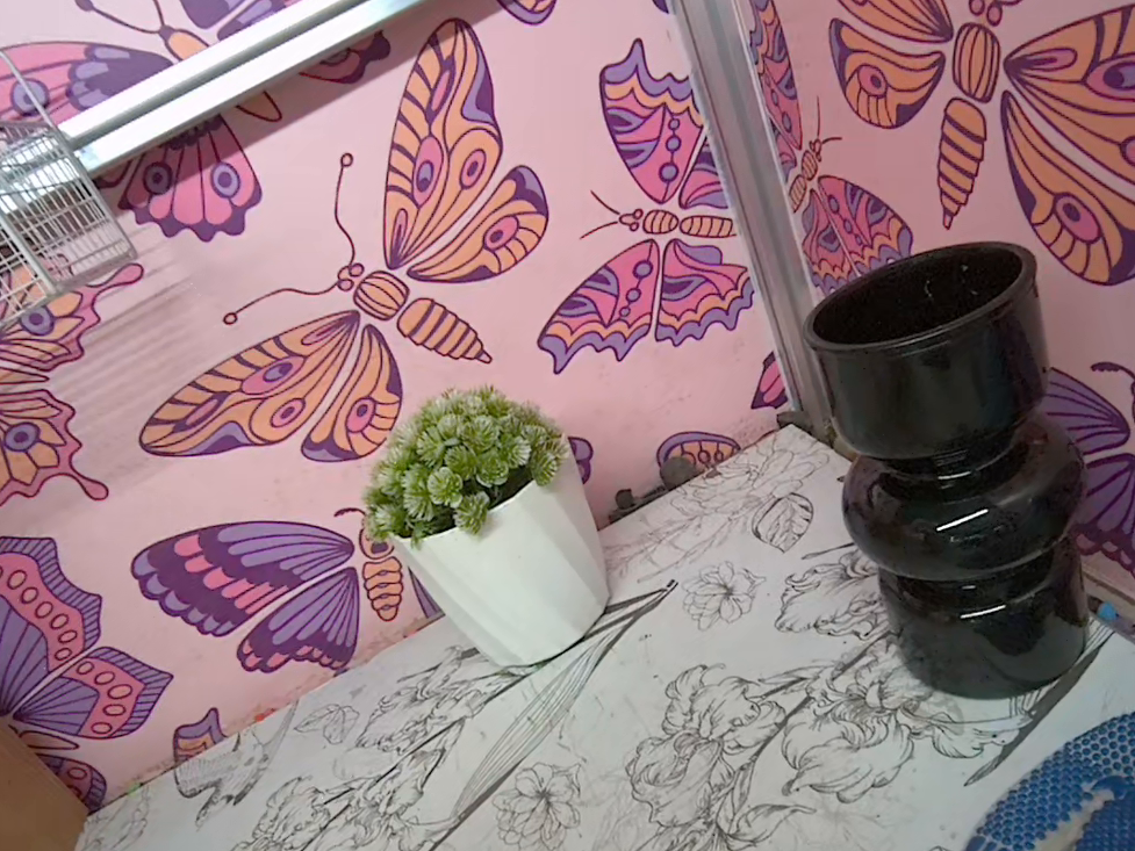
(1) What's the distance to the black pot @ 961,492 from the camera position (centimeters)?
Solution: 33.7 centimeters
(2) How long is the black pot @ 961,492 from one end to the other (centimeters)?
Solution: 19.7 centimeters
